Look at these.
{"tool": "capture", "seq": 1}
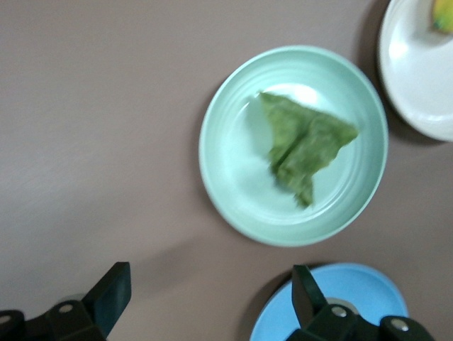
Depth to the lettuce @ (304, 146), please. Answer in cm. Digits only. 27.0
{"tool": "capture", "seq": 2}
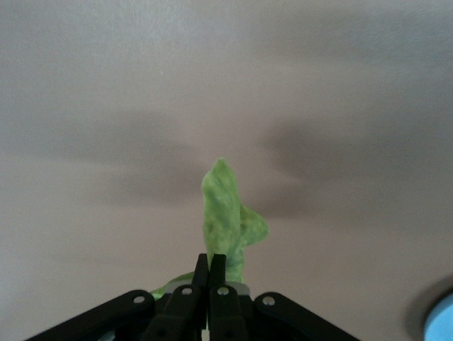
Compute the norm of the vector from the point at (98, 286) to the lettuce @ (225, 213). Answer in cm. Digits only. 36.2
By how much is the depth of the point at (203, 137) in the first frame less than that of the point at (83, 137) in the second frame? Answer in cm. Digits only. 5.7
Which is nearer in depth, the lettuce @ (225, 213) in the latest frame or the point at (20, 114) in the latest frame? lettuce @ (225, 213) in the latest frame
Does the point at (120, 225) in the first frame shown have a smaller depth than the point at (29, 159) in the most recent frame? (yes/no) Yes
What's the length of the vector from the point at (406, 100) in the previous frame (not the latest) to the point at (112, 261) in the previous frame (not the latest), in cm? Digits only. 36.0
